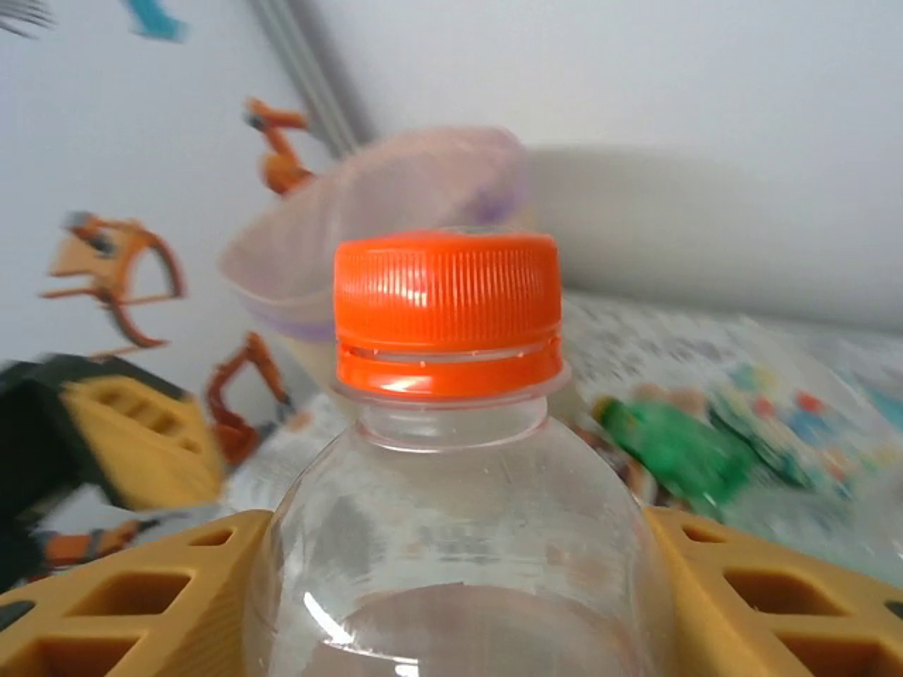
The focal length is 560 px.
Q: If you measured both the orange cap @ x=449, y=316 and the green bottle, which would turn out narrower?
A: the orange cap
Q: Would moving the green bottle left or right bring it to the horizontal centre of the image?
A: left
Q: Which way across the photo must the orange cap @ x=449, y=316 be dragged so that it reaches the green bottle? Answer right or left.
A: right
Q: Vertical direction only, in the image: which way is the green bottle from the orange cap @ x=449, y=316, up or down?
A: down
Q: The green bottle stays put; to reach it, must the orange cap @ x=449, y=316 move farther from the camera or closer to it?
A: farther
